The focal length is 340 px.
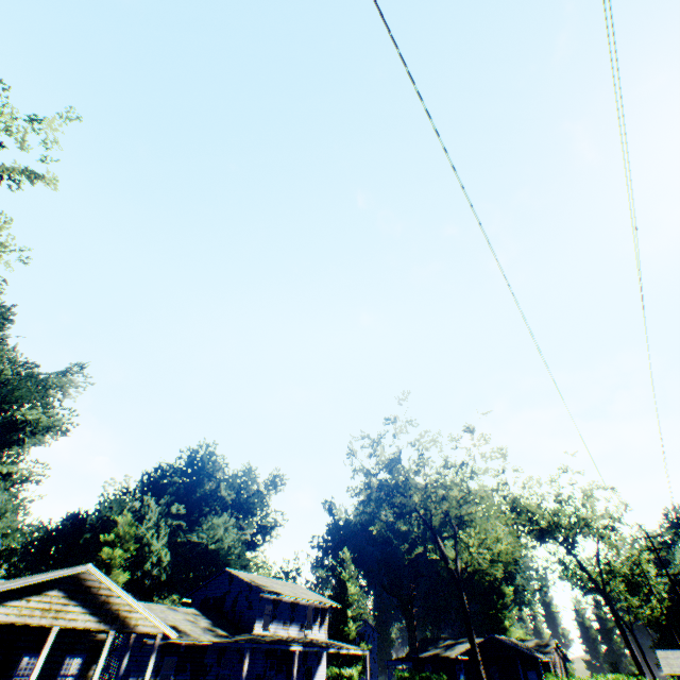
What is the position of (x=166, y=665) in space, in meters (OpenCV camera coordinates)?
(-12.12, 22.72, 23.72)

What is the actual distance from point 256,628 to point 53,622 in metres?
20.3

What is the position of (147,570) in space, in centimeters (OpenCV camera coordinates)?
(-2269, 2706, 4000)

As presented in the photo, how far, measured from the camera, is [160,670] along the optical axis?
75.7 feet

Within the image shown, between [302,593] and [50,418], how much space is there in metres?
34.7

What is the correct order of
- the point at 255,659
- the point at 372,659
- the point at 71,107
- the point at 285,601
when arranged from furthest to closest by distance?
1. the point at 372,659
2. the point at 285,601
3. the point at 255,659
4. the point at 71,107

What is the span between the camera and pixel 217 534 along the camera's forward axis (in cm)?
4284

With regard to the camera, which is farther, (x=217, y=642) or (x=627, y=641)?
(x=627, y=641)

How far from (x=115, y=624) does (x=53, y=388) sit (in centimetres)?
3552

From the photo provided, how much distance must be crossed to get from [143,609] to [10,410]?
118ft

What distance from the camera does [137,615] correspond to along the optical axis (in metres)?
17.2

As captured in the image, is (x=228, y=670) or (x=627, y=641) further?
(x=627, y=641)

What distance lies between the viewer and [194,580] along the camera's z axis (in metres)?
43.9

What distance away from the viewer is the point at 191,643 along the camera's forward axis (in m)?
25.2

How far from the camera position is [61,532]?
46.1 meters

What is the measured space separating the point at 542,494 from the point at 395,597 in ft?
149

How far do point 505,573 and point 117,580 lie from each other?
75296mm

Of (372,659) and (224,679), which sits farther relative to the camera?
(372,659)

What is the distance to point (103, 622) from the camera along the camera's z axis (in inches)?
632

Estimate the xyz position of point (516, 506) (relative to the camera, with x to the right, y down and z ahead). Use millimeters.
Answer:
(27235, 25599, 52344)

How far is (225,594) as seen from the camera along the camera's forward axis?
33.4 m

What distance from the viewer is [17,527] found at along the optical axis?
6203 cm

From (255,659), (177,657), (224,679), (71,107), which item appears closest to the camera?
(71,107)
